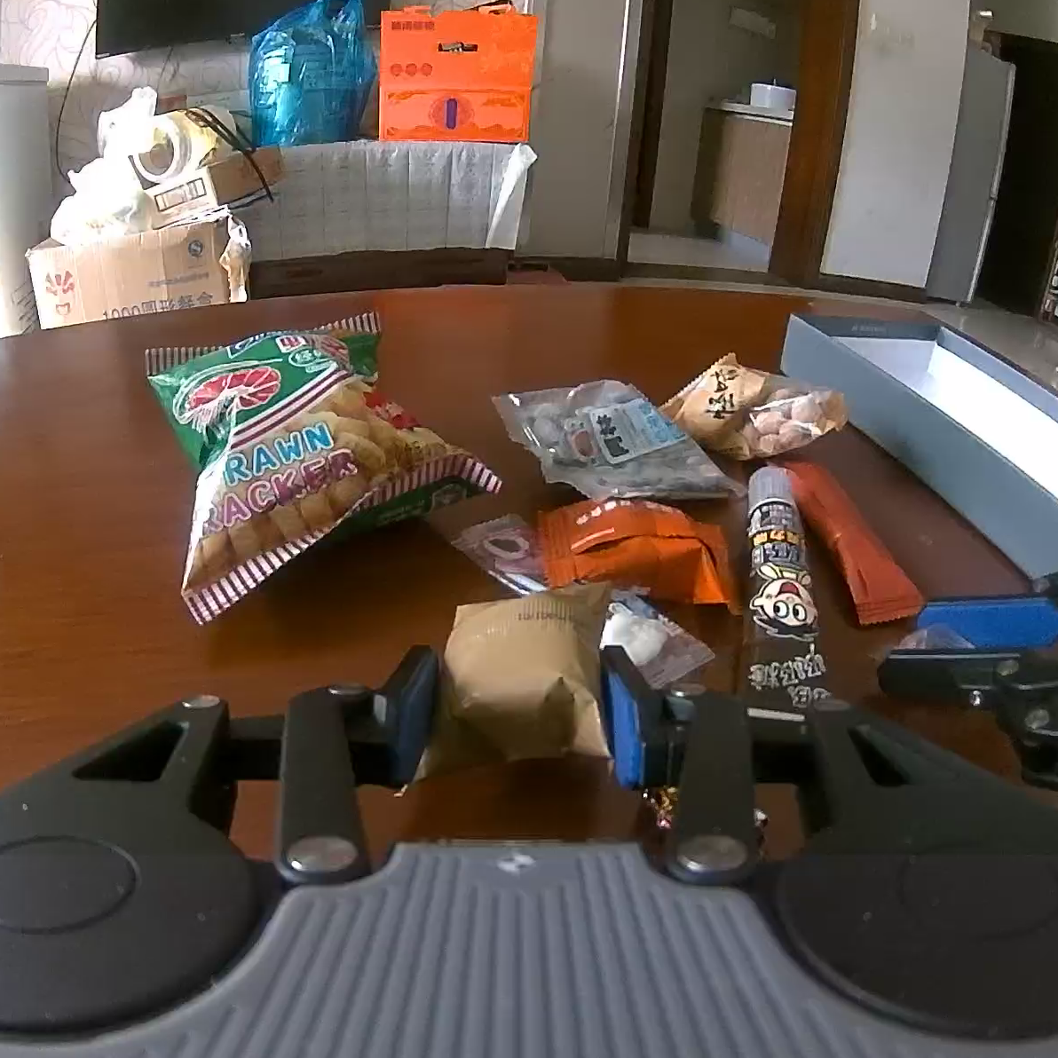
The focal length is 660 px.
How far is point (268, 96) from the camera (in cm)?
141.5
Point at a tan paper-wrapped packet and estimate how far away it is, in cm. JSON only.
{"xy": [517, 693], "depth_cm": 12.7}
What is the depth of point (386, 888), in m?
0.056
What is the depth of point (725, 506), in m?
0.278
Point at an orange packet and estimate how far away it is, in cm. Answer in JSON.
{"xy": [621, 540], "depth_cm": 21.7}
